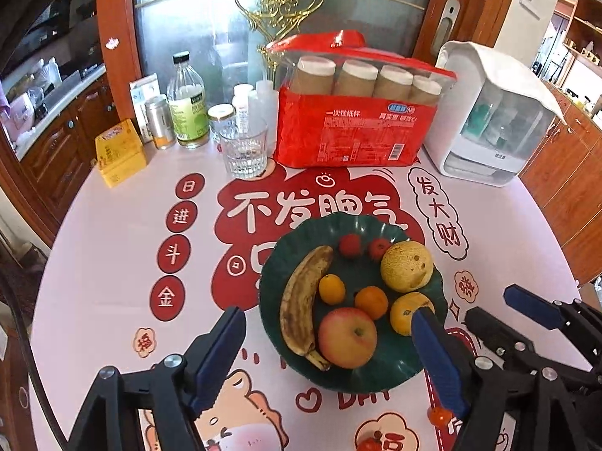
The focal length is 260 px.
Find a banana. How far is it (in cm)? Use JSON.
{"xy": [296, 315], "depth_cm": 25.9}
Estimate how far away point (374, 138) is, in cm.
40.5
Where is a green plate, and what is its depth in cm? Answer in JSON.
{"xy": [394, 361], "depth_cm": 27.0}
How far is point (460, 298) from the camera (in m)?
0.342
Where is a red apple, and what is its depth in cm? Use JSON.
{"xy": [346, 334], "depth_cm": 23.6}
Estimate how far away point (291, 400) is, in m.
0.241
